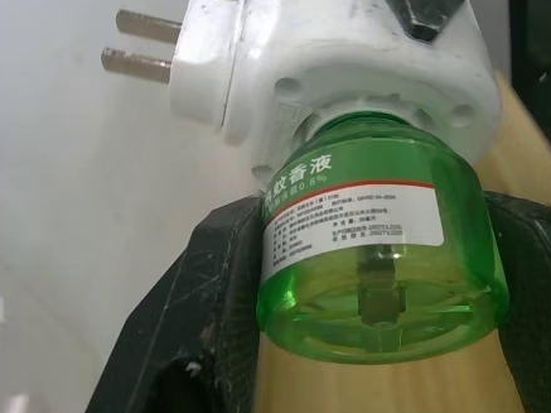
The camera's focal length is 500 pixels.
**Question:** would the bottle @ (383, 267) be more than 70 mm across
**Answer:** nope

**Question:** What's the distance from my viewpoint to the bottle @ (383, 267)?
**Answer:** Estimated at 69 mm.

